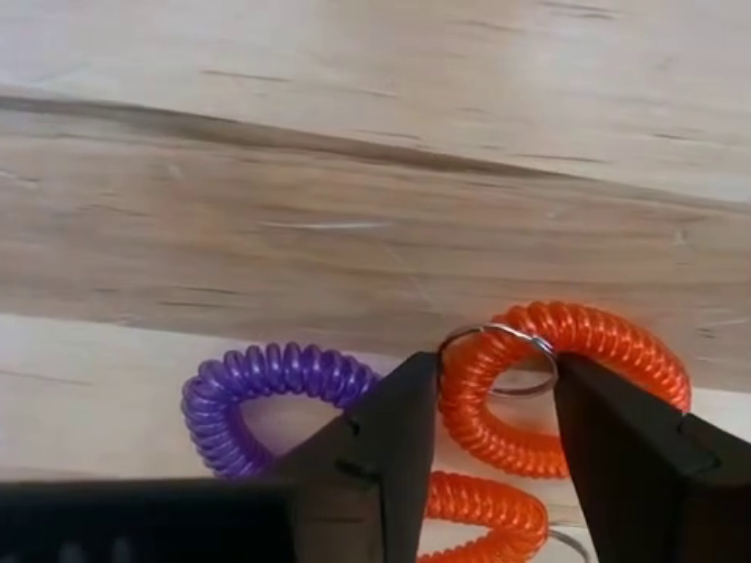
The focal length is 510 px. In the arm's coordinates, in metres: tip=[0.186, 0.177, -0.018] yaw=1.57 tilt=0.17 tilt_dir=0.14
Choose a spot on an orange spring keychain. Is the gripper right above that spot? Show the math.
Orange spring keychain: at (582, 330)
Spot straight below the gripper: (498, 369)
Offset right in the picture ≈ 0.018 m
Offset up in the picture ≈ 0.009 m
Picture right, in the arm's axes = (cos(yaw), sin(yaw)) = (cos(1.57), sin(1.57)) = (0.001, 1.000)
Picture up, in the arm's axes = (-sin(yaw), cos(yaw)) = (-1.000, 0.001)
Move = offset right × picture right + offset up × picture up = 0.018 × (0.001, 1.000) + 0.009 × (-1.000, 0.001) = (-0.009, 0.018) m
Target = tip + move = (0.186, 0.177) + (-0.009, 0.018) = (0.177, 0.195) m
Length of the move = √((-0.009)² + 0.018²) = 0.02012 m
Lined up (within 0.02 m)? 0.02012 ≥ 0.02, so no
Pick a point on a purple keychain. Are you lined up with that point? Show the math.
Purple keychain: at (265, 405)
Spot straight below the gripper: (498, 369)
Offset right in the picture ≈ -0.054 m
Offset up in the picture ≈ -0.013 m
Picture right, in the arm's axes = (cos(yaw), sin(yaw)) = (cos(1.57), sin(1.57)) = (0.001, 1.000)
Picture up, in the arm's axes = (-sin(yaw), cos(yaw)) = (-1.000, 0.001)
Move = offset right × picture right + offset up × picture up = -0.054 × (0.001, 1.000) + (-0.013) × (-1.000, 0.001) = (0.013, -0.054) m
Target = tip + move = (0.186, 0.177) + (0.013, -0.054) = (0.199, 0.123) m
Length of the move = √(0.013² + (-0.054)²) = 0.056 m
Lined up (within 0.02 m)? 0.056 ≥ 0.02, so no
